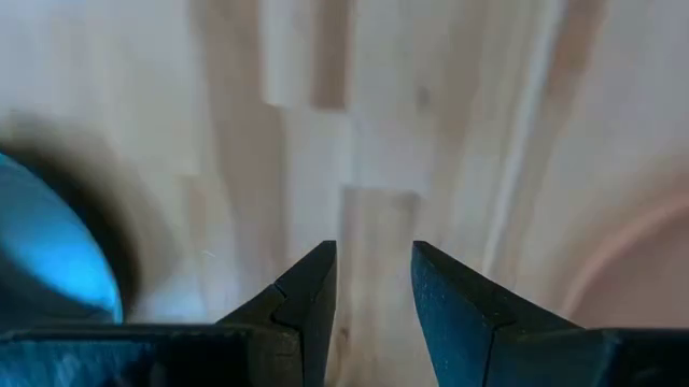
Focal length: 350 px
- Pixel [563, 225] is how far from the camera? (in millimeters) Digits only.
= 180
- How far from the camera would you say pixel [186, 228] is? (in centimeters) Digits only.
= 23.2
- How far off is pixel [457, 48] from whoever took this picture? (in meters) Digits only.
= 0.158
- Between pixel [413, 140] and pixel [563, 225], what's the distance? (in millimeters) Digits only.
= 90
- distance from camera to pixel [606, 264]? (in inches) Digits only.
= 7.2
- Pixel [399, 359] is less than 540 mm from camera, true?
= yes
